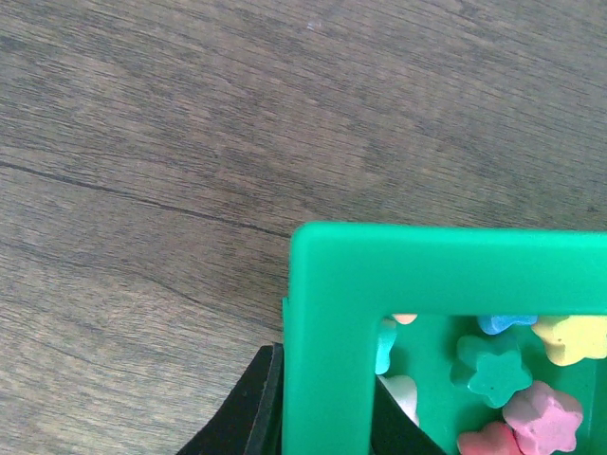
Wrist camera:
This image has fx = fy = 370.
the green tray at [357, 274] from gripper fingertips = 0.051 meters.
